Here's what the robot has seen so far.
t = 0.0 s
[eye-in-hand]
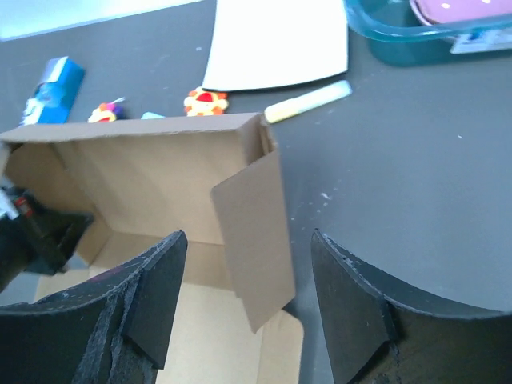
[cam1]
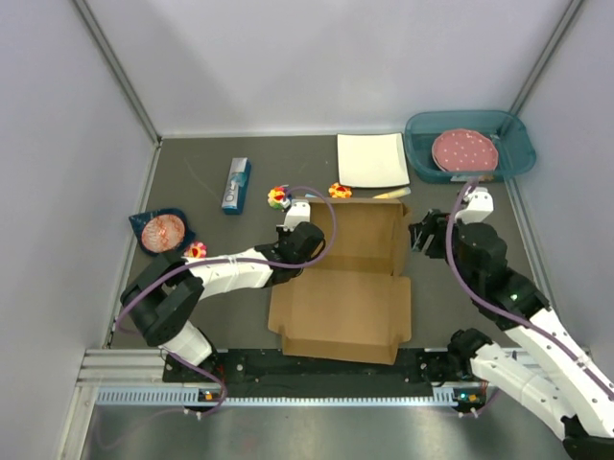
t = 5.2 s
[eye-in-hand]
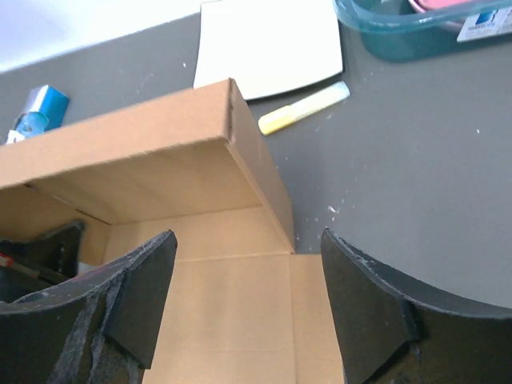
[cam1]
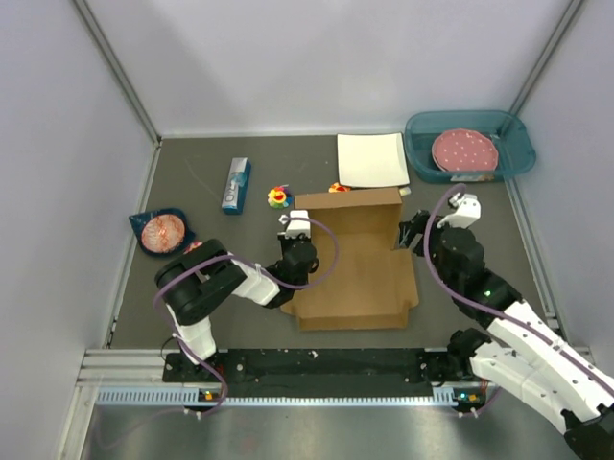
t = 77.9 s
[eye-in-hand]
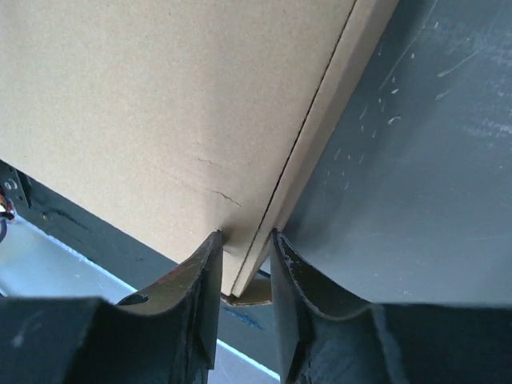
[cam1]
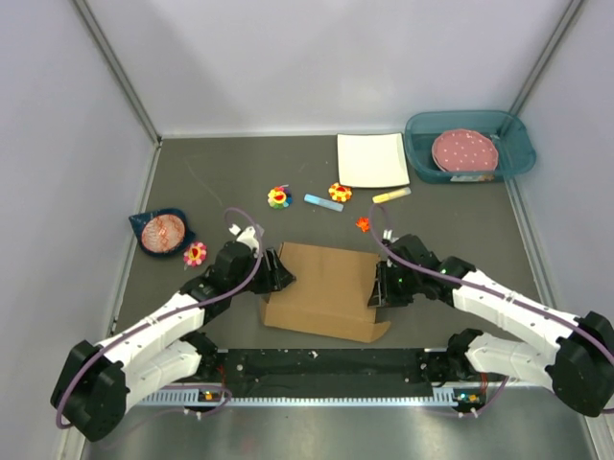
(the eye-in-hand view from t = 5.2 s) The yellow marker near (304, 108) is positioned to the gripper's right.
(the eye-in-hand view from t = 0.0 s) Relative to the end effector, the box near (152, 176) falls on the left.
